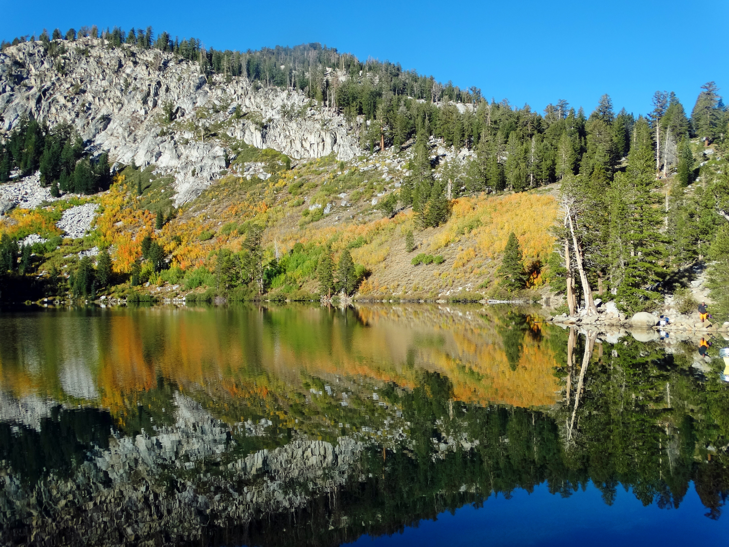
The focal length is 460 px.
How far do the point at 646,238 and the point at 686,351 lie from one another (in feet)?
47.1

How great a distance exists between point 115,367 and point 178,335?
12.5 metres

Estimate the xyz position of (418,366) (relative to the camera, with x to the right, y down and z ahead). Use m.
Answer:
(2.71, 4.70, 23.22)

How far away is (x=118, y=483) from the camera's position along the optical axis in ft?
36.2

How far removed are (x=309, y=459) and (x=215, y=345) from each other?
69.2 ft

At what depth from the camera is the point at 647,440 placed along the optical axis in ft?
40.5

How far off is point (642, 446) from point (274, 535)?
9.53m

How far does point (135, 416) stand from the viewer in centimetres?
1598

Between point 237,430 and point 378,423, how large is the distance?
439cm

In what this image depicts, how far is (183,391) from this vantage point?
19.3 meters

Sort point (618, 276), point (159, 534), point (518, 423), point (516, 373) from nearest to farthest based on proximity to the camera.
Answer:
point (159, 534) < point (518, 423) < point (516, 373) < point (618, 276)

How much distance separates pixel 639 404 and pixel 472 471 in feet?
25.7

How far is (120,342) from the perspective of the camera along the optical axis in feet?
110

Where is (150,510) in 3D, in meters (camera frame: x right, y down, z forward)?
(-4.55, 5.05, 9.82)

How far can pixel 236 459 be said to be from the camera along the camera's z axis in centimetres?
1217

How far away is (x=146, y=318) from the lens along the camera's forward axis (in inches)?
2142

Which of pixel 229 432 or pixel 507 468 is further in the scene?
pixel 229 432

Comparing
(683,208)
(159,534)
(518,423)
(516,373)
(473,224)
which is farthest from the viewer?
(473,224)

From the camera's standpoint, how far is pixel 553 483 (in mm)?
10625

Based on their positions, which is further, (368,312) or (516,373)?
(368,312)

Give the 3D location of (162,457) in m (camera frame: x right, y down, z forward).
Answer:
(-5.48, 5.00, 12.51)

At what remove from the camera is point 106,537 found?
8.84 metres

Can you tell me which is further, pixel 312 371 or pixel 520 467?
pixel 312 371
